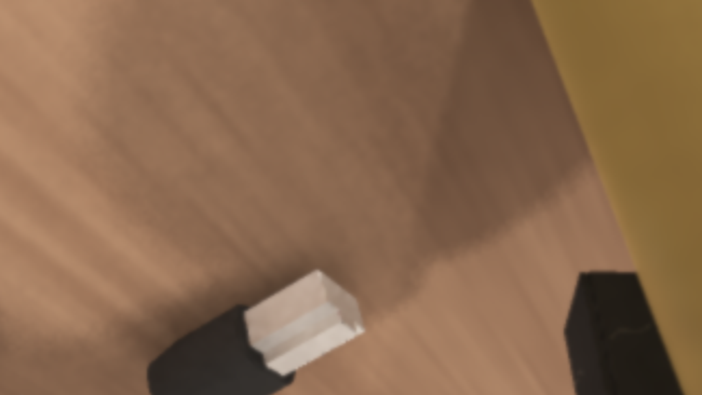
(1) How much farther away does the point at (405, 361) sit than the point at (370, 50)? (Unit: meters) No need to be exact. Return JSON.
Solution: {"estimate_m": 0.06}
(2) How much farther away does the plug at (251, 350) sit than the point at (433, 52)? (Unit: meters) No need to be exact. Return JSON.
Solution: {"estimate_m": 0.02}
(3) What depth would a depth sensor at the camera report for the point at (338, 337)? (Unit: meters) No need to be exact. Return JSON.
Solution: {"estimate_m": 0.15}
